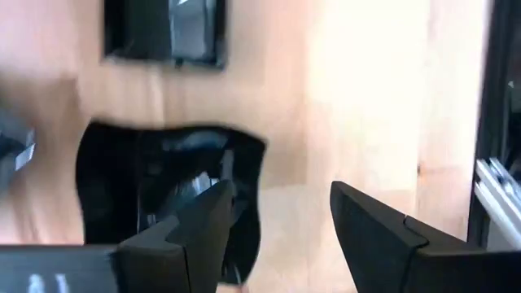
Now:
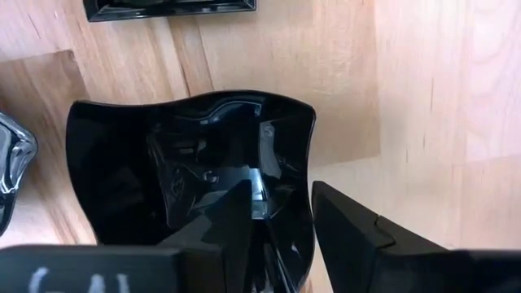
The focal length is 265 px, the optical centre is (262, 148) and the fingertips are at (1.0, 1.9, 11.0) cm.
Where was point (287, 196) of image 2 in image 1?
[242, 209]
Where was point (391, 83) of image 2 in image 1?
[316, 130]
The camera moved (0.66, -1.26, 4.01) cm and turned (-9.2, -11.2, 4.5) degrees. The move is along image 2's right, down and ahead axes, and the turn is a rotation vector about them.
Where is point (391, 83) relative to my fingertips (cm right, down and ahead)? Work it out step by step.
Match in image 1: (316, 130)
Lens distortion: small, but the shift is too small to rely on once the turn is undone
Depth: about 12.4 cm
Right of the camera = (x - centre x) * depth / focal length = (391 - 262) * 12.4 / 265 = 6.0 cm
Down from the camera = (y - centre y) * depth / focal length = (83 - 148) * 12.4 / 265 = -3.0 cm
Offset = (right, down, depth) - fingertips = (6.0, -3.0, 12.4) - (1.0, 1.9, 11.0) = (5.0, -4.9, 1.4) cm
Between the fingers? no
